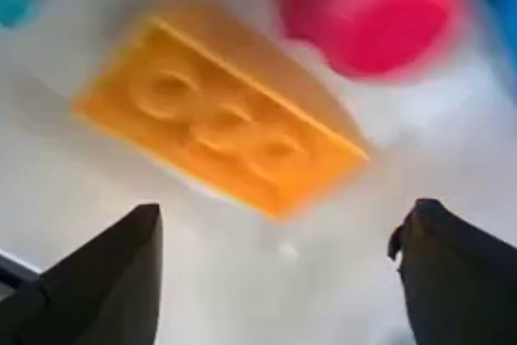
[request] Tell me how wide the orange block at column 220, row 124 is.
[reply] 0.04 meters
[request] Give me the depth of the orange block at column 220, row 124.
[reply] 0.14 meters
